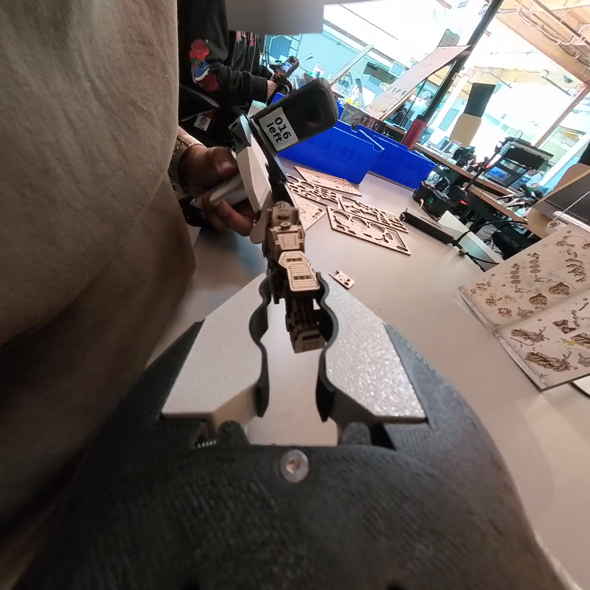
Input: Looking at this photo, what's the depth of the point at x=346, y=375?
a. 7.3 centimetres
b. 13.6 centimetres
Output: a
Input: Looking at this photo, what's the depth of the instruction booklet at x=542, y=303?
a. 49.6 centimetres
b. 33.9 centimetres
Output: b
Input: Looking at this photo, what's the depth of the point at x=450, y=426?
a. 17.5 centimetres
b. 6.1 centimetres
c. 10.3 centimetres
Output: b
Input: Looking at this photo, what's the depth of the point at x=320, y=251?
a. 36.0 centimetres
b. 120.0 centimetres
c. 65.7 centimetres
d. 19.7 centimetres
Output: a
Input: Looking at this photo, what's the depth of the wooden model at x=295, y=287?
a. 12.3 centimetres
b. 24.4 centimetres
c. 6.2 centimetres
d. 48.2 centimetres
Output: a
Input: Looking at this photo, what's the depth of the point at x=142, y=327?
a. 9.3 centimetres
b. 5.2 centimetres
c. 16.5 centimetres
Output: c
